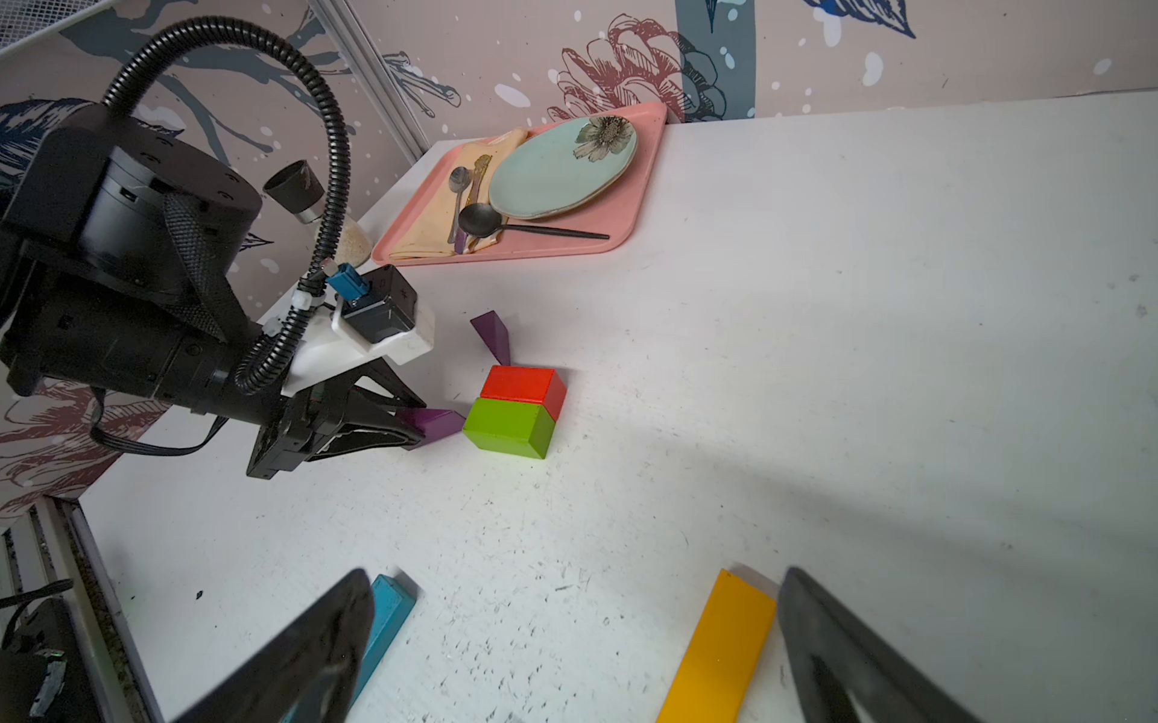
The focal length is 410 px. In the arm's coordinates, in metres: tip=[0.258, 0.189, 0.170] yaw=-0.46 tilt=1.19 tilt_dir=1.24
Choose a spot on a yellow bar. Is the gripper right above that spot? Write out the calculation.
Yellow bar: pixel (719, 645)
Going straight down, the gripper lands at: (669, 666)
Offset right in the image ≈ 0.027 m
Offset up in the image ≈ 0.007 m
Image right, in the arm's axes = (cos(yaw), sin(yaw)) = (cos(-0.46), sin(-0.46)) = (0.896, -0.444)
Image up, in the arm's axes = (-sin(yaw), cos(yaw)) = (0.444, 0.896)
Move = offset right · image right + offset up · image up = 0.027 · (0.896, -0.444) + 0.007 · (0.444, 0.896) = (0.027, -0.006) m
Goal = tip + move = (0.258, 0.189) + (0.027, -0.006) = (0.285, 0.183) m
Distance to move = √(0.027² + (-0.006)²) = 0.028 m
Lined up (within 0.02 m)? 0.028 ≥ 0.02, so no
